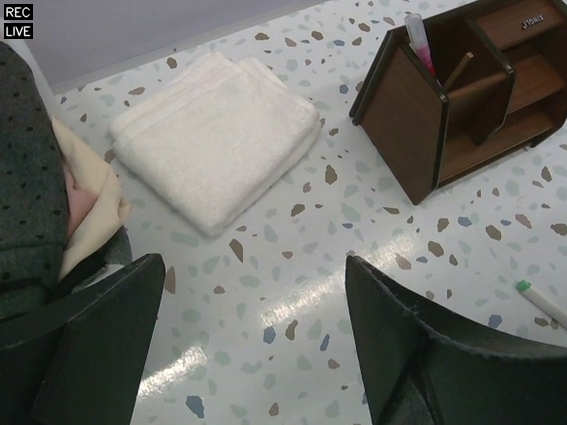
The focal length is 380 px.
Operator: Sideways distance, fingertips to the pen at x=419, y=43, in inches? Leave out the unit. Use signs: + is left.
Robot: -5.3
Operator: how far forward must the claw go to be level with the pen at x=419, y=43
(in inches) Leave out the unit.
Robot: 9.1
